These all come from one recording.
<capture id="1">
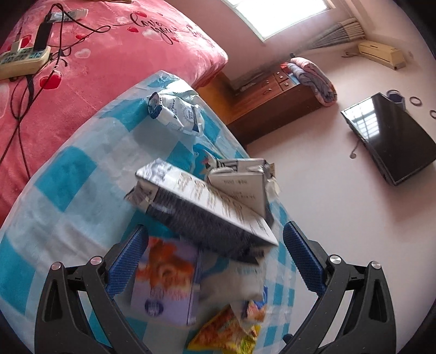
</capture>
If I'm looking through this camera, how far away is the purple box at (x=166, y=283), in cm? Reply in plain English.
Close to 10.7 centimetres.
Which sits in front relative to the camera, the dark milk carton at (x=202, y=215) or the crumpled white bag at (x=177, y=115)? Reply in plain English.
The dark milk carton sits closer.
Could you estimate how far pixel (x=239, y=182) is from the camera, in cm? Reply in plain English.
It's 15.7 centimetres away.
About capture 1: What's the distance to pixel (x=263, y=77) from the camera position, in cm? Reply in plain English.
192.8 centimetres.
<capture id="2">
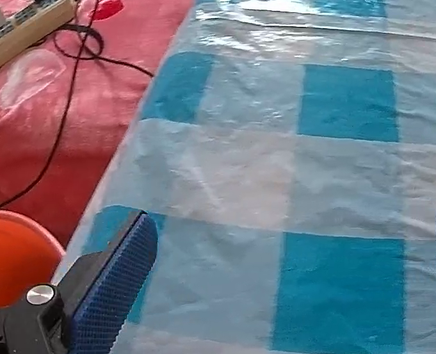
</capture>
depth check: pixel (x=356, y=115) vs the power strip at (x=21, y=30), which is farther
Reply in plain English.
The power strip at (x=21, y=30) is more distant.
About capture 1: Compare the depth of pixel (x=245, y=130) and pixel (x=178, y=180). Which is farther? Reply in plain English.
That would be pixel (x=245, y=130).
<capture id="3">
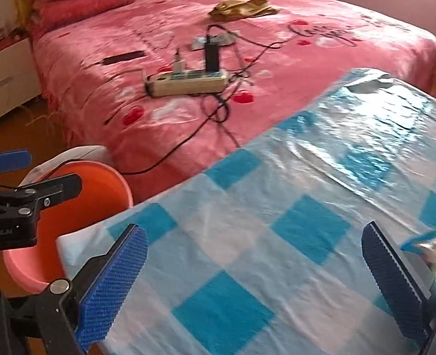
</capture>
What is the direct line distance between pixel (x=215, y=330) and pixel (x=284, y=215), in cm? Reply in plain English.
About 12.0 centimetres.
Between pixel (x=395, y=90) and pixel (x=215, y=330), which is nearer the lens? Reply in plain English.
pixel (x=215, y=330)
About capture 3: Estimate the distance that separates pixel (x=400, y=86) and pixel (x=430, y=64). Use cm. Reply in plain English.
109.1 centimetres or so.
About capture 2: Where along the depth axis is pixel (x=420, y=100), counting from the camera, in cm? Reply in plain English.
Its depth is about 20.4 centimetres.
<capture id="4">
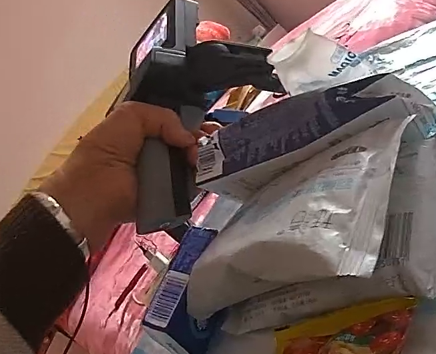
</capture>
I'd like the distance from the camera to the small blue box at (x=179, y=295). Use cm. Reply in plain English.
The camera is 23.2 centimetres from the small blue box at (x=179, y=295).
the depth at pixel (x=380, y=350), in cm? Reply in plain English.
Somewhere near 12.3 centimetres.
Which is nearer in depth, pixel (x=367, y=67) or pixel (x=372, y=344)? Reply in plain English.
Pixel (x=372, y=344), by the look of it.
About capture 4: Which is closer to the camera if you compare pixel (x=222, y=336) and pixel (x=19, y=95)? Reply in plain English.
Pixel (x=222, y=336) is closest.
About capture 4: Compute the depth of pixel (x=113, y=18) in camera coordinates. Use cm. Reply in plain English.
It's about 282.2 centimetres away.
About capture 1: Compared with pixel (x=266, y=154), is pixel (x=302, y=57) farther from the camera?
Yes.
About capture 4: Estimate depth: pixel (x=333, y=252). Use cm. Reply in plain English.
It's 14.1 centimetres away.
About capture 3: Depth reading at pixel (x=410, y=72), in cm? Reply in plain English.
Estimated at 81.4 centimetres.
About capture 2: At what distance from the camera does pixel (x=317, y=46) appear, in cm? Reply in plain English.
Roughly 23.8 centimetres.
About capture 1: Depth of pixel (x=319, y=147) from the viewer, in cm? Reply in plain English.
About 101.9 centimetres from the camera.
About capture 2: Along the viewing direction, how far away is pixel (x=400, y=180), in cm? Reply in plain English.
Its depth is about 18.1 centimetres.
